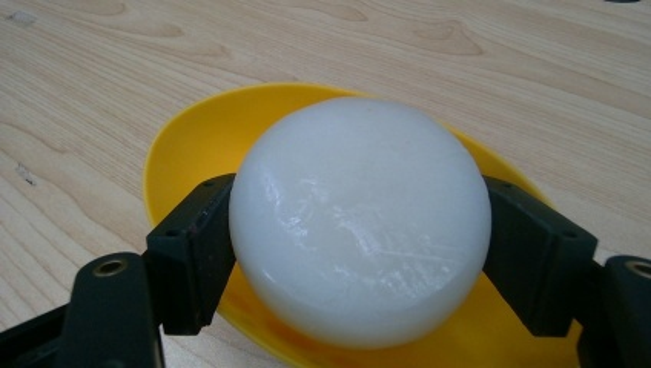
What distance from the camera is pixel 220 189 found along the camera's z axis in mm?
86

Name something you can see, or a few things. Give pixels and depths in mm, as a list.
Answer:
- shallow yellow dish [192,144]: 111 mm
- round white puck-shaped block [361,223]: 71 mm

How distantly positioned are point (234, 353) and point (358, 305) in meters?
0.087

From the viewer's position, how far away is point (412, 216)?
0.233 feet

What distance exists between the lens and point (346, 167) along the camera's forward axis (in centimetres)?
7.5

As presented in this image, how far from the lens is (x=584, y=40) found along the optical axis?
6.94 inches

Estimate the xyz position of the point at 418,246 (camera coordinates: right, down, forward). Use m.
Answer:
(0.019, 0.013, 0.069)

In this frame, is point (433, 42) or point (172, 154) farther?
point (433, 42)

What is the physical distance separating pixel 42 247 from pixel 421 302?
17.5cm

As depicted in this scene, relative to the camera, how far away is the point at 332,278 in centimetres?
6.7

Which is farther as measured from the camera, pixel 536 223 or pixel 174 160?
pixel 174 160

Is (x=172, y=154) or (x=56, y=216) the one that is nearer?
(x=172, y=154)

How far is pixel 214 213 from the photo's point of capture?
78 millimetres

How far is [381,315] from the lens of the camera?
2.57 inches

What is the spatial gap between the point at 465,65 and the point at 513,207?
0.405 feet

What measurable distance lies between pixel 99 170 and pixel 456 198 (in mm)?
173

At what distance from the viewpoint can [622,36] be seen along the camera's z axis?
0.176 metres

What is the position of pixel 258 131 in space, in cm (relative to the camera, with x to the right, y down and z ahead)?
(-2.2, -1.7, 11.1)
